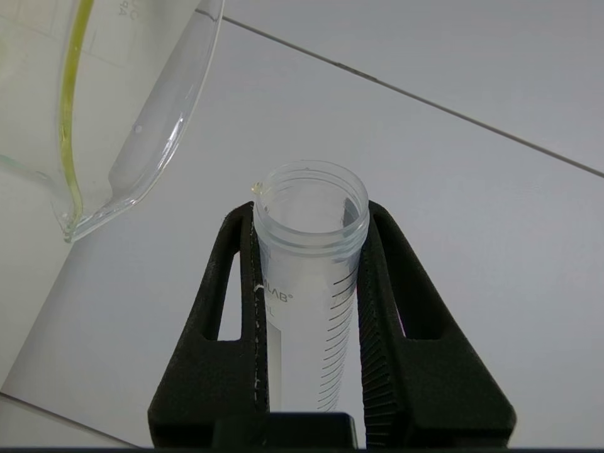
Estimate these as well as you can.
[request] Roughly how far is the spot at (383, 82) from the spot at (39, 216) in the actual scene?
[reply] approximately 13.2 inches
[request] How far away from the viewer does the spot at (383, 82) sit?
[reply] approximately 16.8 inches
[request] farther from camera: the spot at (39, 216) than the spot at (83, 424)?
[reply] no
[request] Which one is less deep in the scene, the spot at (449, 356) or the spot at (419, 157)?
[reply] the spot at (449, 356)
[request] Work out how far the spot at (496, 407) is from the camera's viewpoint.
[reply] approximately 3.7 inches
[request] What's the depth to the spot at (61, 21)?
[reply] approximately 8.3 inches
